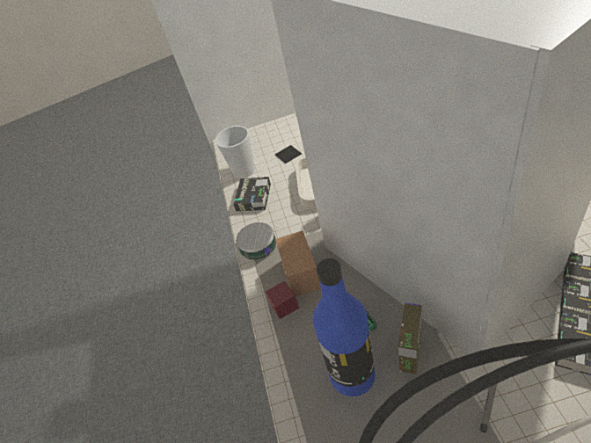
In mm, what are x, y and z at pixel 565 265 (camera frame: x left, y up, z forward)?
(-476, -77, 832)

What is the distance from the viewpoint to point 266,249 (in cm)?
96.5

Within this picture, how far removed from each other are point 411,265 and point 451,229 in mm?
151

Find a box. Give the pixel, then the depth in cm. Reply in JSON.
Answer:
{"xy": [410, 337], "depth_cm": 70.4}

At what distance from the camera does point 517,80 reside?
1.319ft

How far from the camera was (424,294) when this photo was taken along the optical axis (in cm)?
76.1

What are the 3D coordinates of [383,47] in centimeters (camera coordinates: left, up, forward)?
(-9.4, 18.7, 49.9)

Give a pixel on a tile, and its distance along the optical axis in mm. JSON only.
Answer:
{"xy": [288, 154], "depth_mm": 1208}

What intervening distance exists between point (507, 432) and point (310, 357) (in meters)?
0.32

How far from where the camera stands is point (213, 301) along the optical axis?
78.98 inches

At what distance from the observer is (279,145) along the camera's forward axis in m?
1.25

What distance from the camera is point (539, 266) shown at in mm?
705

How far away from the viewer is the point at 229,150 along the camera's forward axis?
3.607 feet

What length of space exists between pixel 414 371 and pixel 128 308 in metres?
1.64

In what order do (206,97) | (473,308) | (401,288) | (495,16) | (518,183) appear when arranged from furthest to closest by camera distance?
(206,97), (401,288), (473,308), (518,183), (495,16)

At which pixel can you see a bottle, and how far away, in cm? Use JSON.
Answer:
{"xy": [343, 333], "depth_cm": 61.1}

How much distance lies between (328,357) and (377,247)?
215mm

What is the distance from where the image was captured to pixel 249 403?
1.67m

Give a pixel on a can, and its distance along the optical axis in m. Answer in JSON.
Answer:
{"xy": [256, 241], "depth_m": 0.973}

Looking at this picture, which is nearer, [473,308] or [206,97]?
[473,308]

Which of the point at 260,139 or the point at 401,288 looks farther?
the point at 260,139
